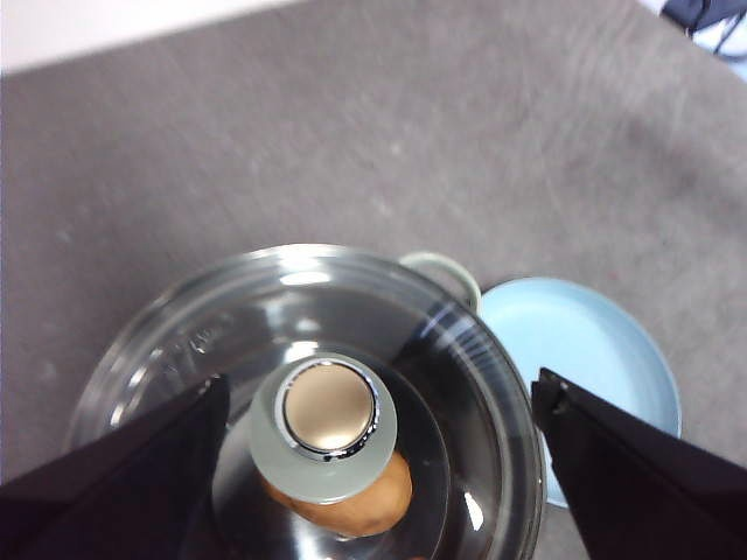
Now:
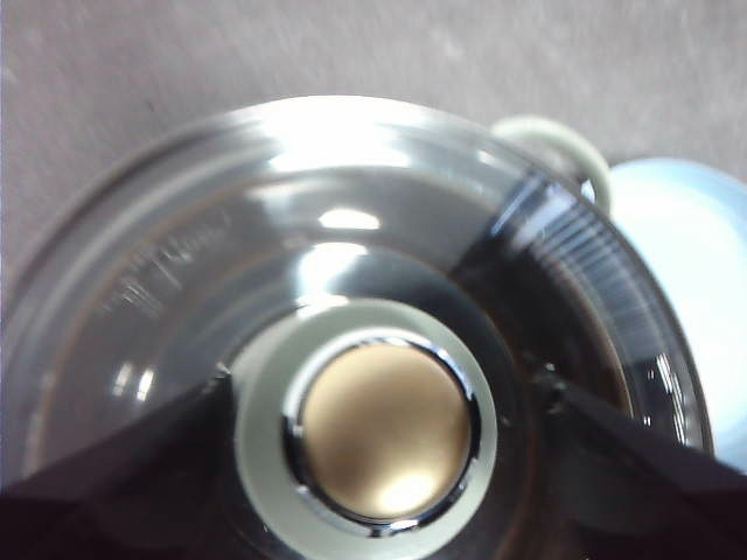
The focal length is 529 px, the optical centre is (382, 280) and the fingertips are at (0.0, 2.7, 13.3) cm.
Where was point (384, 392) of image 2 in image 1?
[328, 388]
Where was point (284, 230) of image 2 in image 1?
[272, 331]
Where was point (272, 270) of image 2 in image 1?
[263, 359]
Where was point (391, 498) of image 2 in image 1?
[331, 441]
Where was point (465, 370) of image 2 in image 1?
[376, 382]
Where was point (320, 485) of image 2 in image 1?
[295, 434]
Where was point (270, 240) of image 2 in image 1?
[262, 338]
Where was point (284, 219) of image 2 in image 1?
[272, 323]
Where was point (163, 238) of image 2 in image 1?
[193, 334]
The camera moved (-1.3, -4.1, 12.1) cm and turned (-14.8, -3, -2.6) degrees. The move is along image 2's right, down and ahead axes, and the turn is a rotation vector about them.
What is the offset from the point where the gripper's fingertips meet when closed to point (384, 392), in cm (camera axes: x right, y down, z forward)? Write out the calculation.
Match in image 1: (328, 388)
Lens distortion: small
Without the rotation = (328, 388) rotated by (14.8, 3, 2.6) degrees = (355, 248)
Disparity in y = 248 − 392 = -144 px
Pixels from centre = 248 − 280 = -32 px
Depth = (focal length × move down − pixels from centre × move ahead) / disparity = (529 × (-4.1) − (-32) × 12.1) / (-144) = (-2168.9 − (-387.2)) / (-144) = -1781.7 / (-144) = 12.4 cm
Right of the camera = (x − centre x) × depth / focal length = (384 − 382) × 12.4 / 529 = 0.0 cm
Down from the camera = (y − centre y) × depth / focal length = (392 − 280) × 12.4 / 529 = 2.6 cm
Offset = (right, down, depth) − fingertips = (0.0, 2.6, 12.4) − (0.0, 2.7, 13.3) = (0.0, -0.1, -0.9) cm
Between the fingers? yes
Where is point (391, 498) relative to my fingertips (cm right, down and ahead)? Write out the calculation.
Match in image 1: (331, 441)
Lens distortion: small
Without the rotation = (331, 441) rotated by (14.8, 3, 2.6) degrees = (357, 298)
Disparity in y = 298 − 498 = -200 px
Pixels from centre = 298 − 280 = 18 px
Depth = (focal length × move down − pixels from centre × move ahead) / disparity = (529 × (-4.1) − 18 × 12.1) / (-200) = (-2168.9 − 217.8) / (-200) = -2386.7 / (-200) = 11.9 cm
Right of the camera = (x − centre x) × depth / focal length = (391 − 382) × 11.9 / 529 = 0.2 cm
Down from the camera = (y − centre y) × depth / focal length = (498 − 280) × 11.9 / 529 = 4.9 cm
Offset = (right, down, depth) − fingertips = (0.2, 4.9, 11.9) − (0.0, 2.7, 13.3) = (0.2, 2.2, -1.4) cm
Between the fingers? maybe
